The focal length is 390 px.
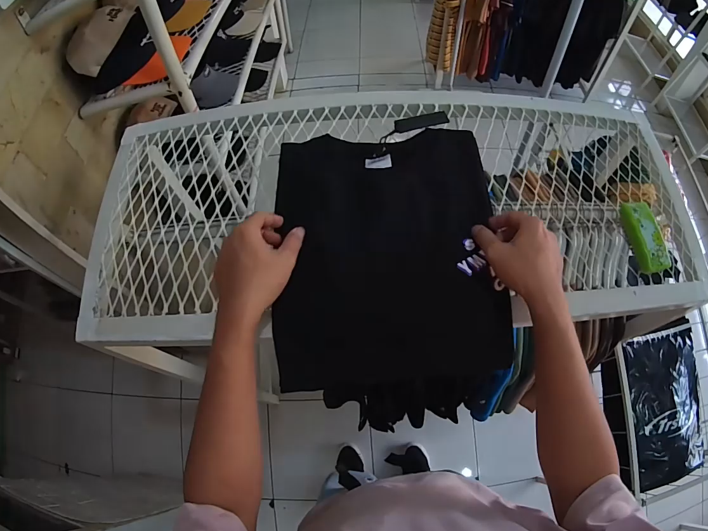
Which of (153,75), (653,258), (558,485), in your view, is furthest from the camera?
(153,75)

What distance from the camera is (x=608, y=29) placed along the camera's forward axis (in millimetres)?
1372

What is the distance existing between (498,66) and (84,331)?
81.22 inches

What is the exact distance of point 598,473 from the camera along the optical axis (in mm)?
300

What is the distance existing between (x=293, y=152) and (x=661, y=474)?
1.087m

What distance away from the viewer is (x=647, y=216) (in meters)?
0.436

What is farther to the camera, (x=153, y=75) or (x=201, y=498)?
(x=153, y=75)

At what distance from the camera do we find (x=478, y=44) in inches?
64.07

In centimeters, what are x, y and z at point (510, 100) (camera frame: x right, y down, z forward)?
(43.3, -48.2, 98.4)

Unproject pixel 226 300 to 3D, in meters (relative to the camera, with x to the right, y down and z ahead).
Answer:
(-0.130, 0.034, 0.383)

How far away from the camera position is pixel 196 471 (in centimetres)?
34.0

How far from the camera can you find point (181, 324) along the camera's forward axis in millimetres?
461

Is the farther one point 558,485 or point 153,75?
point 153,75

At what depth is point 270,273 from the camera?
400 mm

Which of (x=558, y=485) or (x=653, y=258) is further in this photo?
(x=653, y=258)

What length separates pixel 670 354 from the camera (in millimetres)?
756

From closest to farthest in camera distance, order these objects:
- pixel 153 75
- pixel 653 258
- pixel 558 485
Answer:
pixel 558 485
pixel 653 258
pixel 153 75

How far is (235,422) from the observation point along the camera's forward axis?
1.171 ft

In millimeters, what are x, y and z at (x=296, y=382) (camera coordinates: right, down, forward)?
(-70, 137, 446)

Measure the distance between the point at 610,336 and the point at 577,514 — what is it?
1.639 feet

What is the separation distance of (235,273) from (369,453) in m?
1.161

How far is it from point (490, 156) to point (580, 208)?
254 mm

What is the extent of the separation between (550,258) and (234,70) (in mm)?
1041
